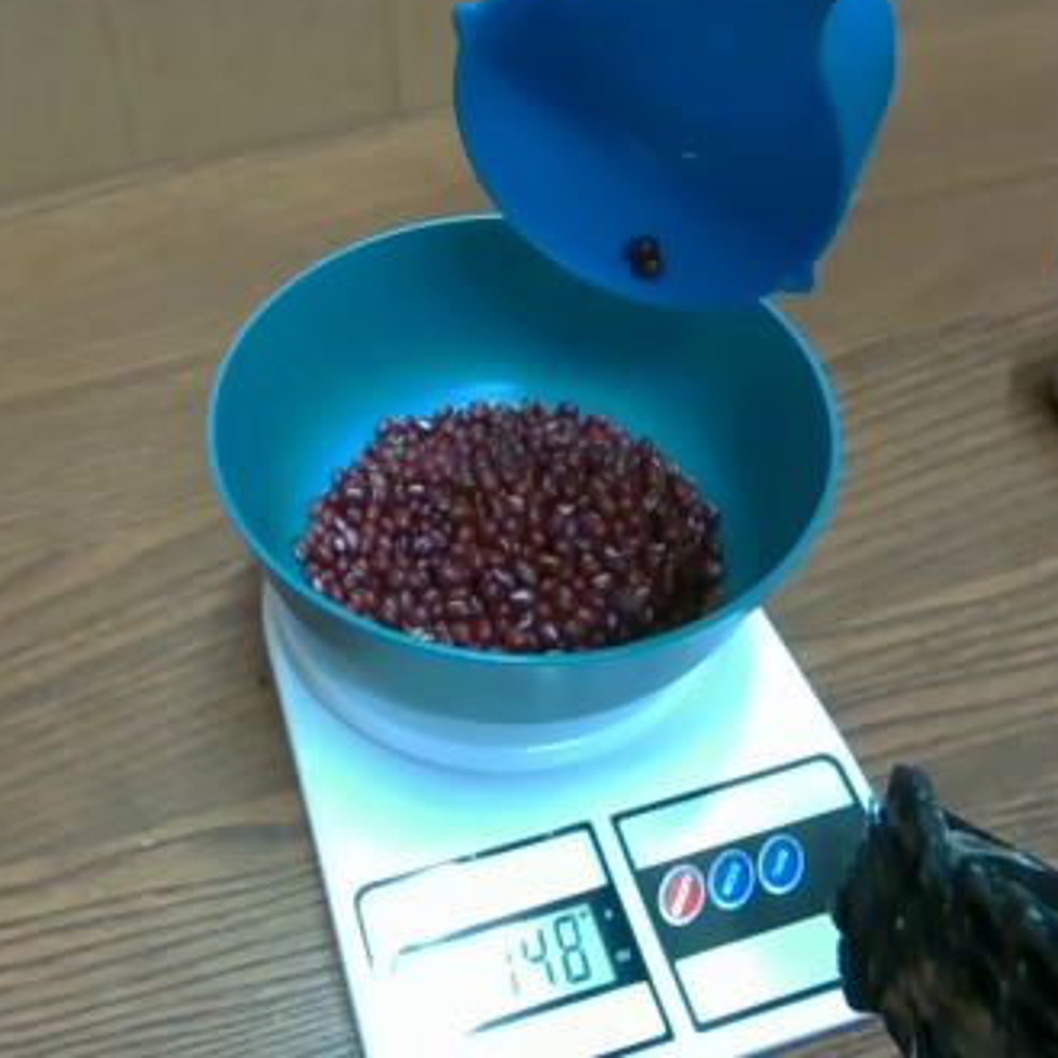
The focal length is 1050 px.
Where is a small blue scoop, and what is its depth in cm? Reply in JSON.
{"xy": [676, 46], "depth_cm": 19.6}
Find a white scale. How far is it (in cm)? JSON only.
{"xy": [583, 866], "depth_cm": 28.0}
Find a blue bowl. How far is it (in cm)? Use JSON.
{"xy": [432, 319], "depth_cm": 35.4}
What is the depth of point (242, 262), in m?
0.509
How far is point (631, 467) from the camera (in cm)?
33.0
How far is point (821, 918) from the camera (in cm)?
27.2
